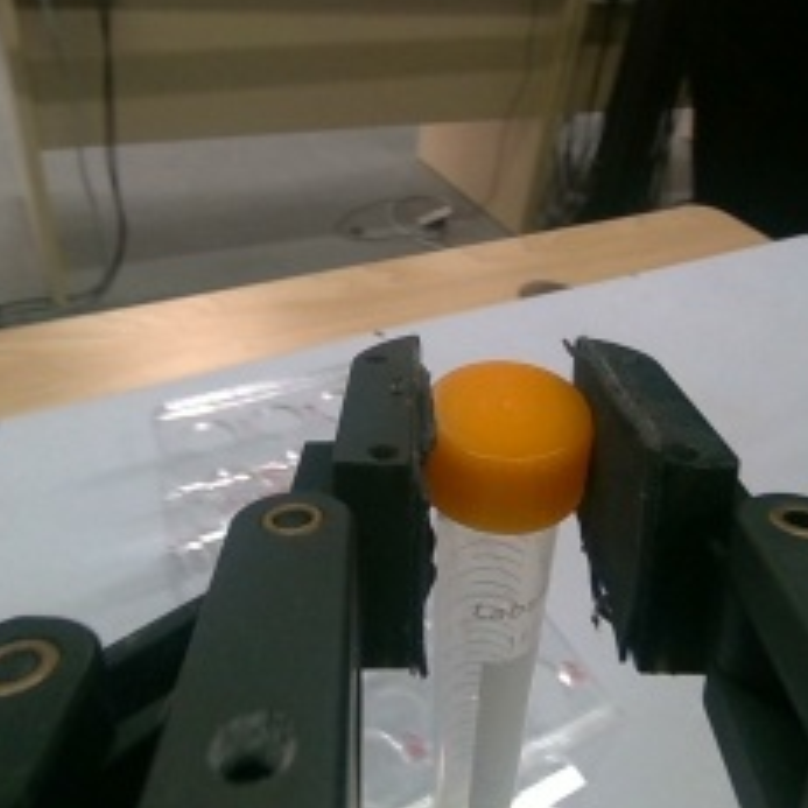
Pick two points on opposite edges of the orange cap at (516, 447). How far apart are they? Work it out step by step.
Actual size ≈ 1.9 cm
Edges: (433, 440), (590, 455)
Apparent size = sqrt((590 - 433)^2 + (455 - 440)^2) = 158 px
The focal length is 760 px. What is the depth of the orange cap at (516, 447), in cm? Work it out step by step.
Distance from the camera = focal length * actual size / apparent size = 760 * 1.9 / 158 = 9.1 cm
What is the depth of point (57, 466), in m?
0.327
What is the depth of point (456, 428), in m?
0.090
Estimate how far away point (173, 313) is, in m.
0.459
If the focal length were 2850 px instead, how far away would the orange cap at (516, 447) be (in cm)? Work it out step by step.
Distance from the camera = focal length * actual size / apparent size = 2850 * 1.9 / 158 = 34.3 cm
